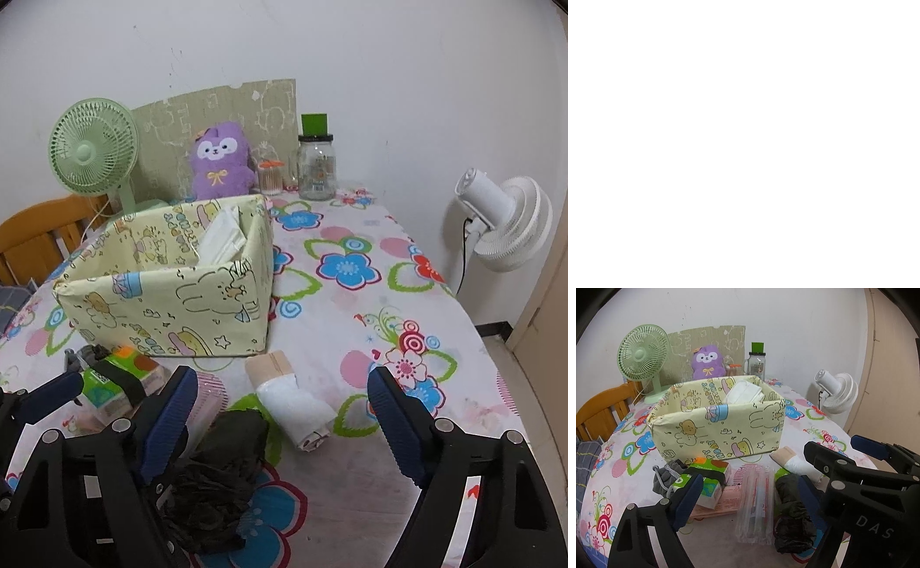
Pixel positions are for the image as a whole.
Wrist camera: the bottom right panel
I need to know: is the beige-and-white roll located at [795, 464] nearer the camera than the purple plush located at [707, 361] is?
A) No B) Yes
B
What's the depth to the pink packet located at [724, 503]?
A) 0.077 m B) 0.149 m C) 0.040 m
B
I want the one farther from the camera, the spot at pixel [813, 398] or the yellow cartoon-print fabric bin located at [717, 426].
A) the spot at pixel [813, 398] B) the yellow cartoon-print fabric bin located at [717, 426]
A
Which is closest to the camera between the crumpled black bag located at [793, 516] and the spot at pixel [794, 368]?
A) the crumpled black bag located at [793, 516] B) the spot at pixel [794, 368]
A
